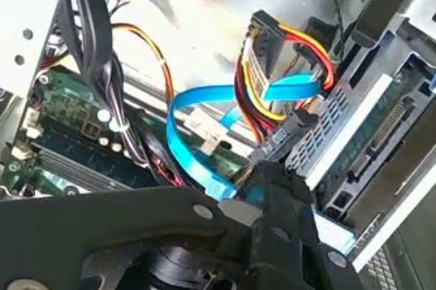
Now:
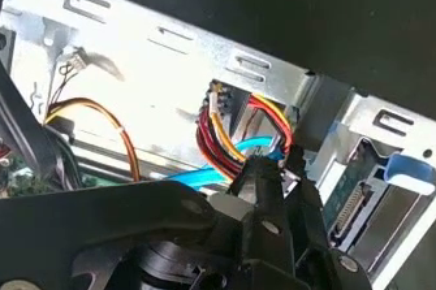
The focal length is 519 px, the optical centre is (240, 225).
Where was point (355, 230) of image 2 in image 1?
[391, 147]
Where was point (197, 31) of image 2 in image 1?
out of view
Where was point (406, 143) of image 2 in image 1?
out of view
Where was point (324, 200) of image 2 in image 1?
[366, 113]
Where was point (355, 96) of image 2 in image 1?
out of view
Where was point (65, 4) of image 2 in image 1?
out of view
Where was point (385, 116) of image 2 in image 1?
out of view
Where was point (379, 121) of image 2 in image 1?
out of view
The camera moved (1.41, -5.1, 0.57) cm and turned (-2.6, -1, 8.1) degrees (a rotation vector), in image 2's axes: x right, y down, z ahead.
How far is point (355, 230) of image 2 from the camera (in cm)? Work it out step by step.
Same point in image 1: (391, 147)
Lens distortion: small
Without the rotation = (391, 147) rotated by (2.6, 1, -8.1) degrees = (388, 101)
Parallax in y = 101 - 230 = -129 px
Pixels from centre = 101 - 225 = -124 px
Depth = (focal length * move down - pixels from centre * move ahead) / parallax = (519 * (-5.1) - (-124) * 0.57) / (-129) = (-2646.9 - (-70.68)) / (-129) = -2576.22 / (-129) = 20.0 cm
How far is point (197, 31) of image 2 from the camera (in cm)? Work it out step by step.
Same point in image 1: out of view, so can't triangulate
Depth ≈ 13.4 cm
